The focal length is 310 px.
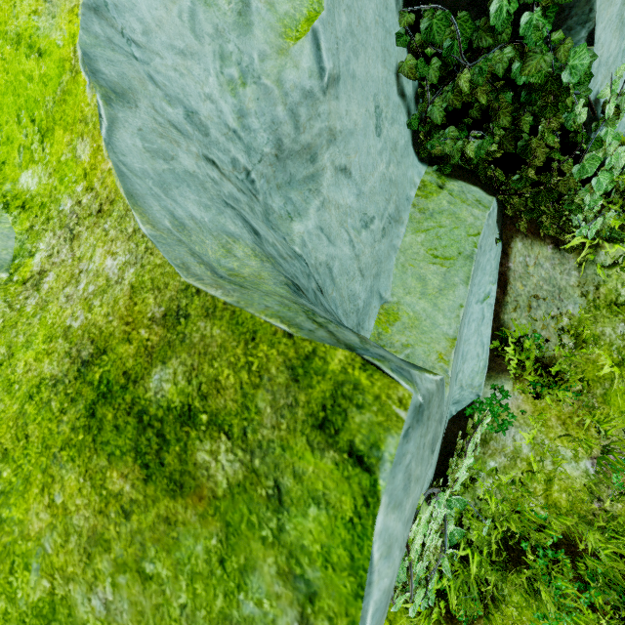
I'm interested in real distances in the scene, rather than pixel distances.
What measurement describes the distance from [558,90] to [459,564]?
455 cm

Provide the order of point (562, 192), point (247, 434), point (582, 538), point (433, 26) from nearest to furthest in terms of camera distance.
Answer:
1. point (247, 434)
2. point (433, 26)
3. point (562, 192)
4. point (582, 538)

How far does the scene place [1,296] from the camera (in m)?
0.99

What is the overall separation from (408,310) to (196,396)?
2.39 m

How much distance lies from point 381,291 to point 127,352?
2.26m

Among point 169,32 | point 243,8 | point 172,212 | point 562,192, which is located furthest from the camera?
point 562,192

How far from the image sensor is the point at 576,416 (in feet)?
12.1

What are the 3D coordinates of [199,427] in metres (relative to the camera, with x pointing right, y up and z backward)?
(-0.24, -0.24, -0.67)

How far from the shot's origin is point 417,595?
6.88 feet

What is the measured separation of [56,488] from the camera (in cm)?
72

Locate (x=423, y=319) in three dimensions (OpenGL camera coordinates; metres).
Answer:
(0.99, -0.07, -2.79)

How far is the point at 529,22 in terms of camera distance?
2090mm

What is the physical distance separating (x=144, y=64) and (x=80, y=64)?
286mm

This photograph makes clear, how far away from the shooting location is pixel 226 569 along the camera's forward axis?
600 millimetres

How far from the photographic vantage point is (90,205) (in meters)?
1.03

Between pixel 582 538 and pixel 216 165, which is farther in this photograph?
pixel 582 538

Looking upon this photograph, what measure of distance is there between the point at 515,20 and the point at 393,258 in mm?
1906

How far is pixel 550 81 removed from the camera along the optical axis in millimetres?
2207

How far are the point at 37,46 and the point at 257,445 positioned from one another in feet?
5.92

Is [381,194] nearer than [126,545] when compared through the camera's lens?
No

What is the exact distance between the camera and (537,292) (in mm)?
3910

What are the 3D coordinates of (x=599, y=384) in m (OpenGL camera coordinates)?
(3.36, -0.84, -3.66)

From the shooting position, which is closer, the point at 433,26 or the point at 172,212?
the point at 172,212
